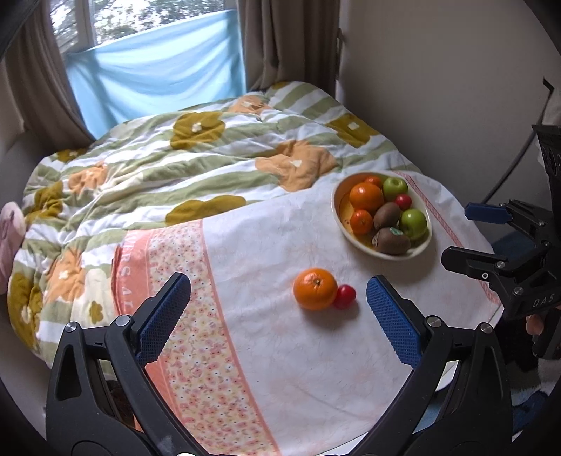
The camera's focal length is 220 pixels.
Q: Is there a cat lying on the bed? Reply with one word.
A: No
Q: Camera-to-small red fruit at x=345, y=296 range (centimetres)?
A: 26.5
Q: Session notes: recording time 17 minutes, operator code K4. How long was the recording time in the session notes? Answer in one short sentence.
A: The recording time was 17 minutes.
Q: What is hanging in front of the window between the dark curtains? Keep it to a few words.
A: A light blue cloth
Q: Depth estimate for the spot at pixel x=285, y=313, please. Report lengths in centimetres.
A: 27.4
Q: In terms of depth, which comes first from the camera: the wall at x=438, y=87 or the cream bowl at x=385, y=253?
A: cream bowl
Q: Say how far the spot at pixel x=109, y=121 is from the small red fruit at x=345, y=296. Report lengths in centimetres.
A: 161.9
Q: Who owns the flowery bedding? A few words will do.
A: Can't tell from the photo
